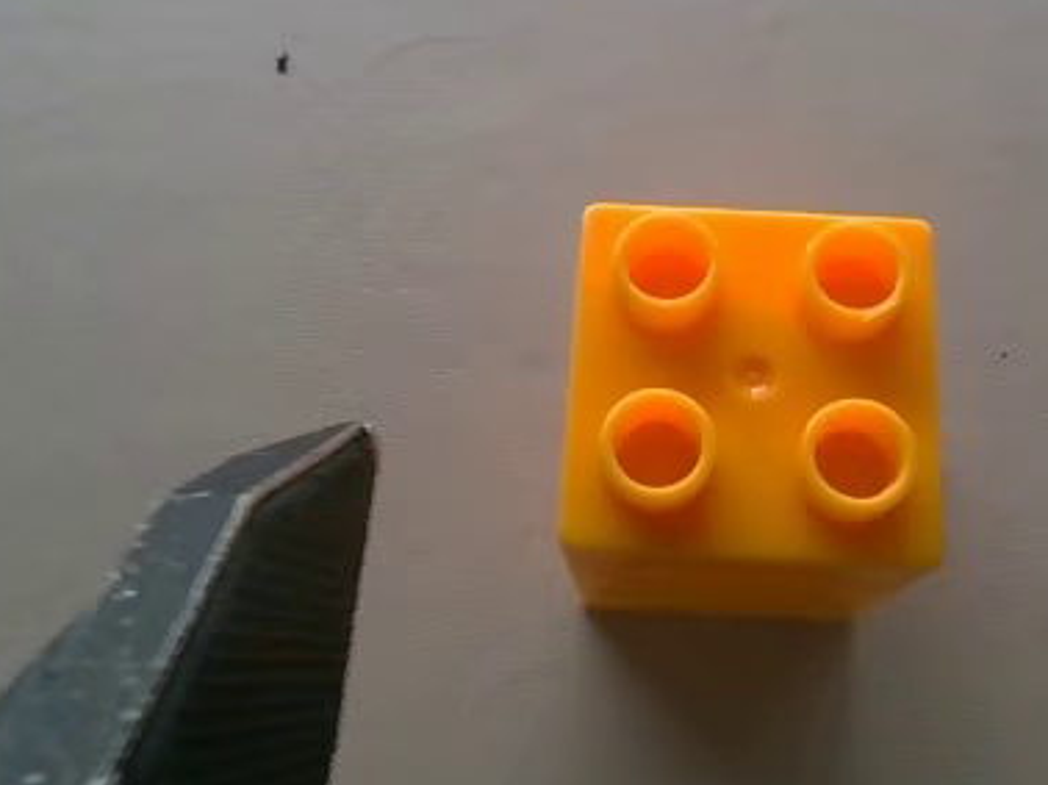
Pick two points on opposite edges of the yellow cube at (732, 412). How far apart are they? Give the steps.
Real size ~ 3.3 cm
Opposite edges: (566, 406), (940, 420)
Apparent size = sqrt((940 - 566)**2 + (420 - 406)**2) = 374 px
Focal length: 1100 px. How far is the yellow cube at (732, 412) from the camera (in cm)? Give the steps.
Depth = focal length * real size / apparent size = 1100 * 3.3 / 374 = 9.7 cm
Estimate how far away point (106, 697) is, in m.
0.061
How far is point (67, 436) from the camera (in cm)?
13.2
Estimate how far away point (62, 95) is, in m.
0.148
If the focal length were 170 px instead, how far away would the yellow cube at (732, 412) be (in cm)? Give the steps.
Depth = focal length * real size / apparent size = 170 * 3.3 / 374 = 1.5 cm
